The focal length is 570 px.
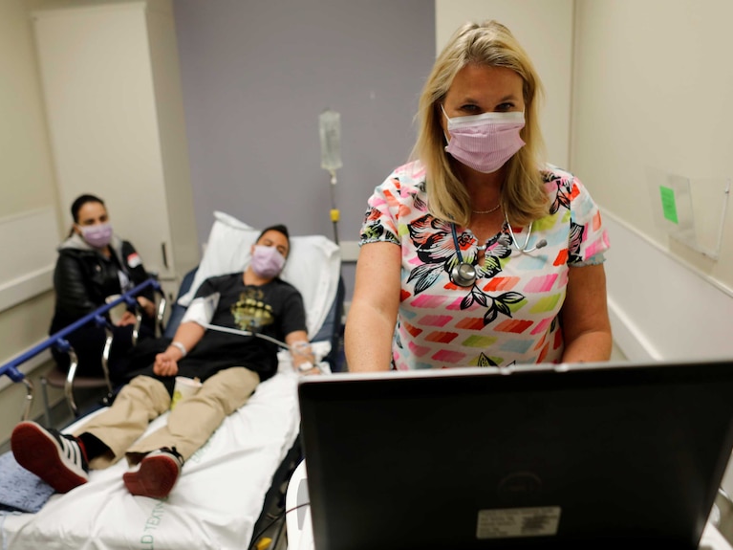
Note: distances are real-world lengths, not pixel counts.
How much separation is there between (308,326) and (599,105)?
1744mm

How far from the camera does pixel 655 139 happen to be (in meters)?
1.76

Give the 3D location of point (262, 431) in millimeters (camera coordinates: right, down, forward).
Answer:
(-406, 611, 2229)

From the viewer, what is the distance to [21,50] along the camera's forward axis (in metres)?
3.08

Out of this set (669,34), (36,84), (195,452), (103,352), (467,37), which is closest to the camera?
(467,37)

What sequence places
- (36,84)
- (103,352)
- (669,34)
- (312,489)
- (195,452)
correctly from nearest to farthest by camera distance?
(312,489), (669,34), (195,452), (103,352), (36,84)

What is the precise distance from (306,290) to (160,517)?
62.6 inches

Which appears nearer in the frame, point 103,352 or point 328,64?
point 103,352

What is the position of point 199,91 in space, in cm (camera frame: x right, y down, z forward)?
(-105, -115, 359)

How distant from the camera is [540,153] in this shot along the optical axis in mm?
1230

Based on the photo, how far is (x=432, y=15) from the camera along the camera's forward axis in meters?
3.31

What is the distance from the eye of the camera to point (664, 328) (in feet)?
5.63

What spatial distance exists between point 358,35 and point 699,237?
250 cm

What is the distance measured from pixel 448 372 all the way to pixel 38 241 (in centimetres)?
322

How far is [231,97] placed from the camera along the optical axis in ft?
11.8

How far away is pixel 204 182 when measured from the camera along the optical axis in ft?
12.3

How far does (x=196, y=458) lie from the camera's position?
2067 mm

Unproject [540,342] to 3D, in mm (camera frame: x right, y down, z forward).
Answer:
(357, 139, 1176)

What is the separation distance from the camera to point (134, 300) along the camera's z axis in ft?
9.81

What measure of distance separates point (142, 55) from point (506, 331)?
2827mm

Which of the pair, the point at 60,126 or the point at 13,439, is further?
the point at 60,126

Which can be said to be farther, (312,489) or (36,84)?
(36,84)

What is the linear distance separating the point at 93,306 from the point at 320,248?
1.22 meters
